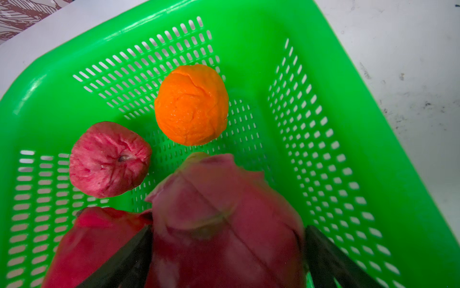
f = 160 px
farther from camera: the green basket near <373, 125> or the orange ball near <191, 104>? The orange ball
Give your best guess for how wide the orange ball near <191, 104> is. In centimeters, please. About 6.5 centimeters
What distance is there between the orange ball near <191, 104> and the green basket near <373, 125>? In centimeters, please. About 11.5 centimeters
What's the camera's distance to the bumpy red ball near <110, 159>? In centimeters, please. About 14.8 centimeters
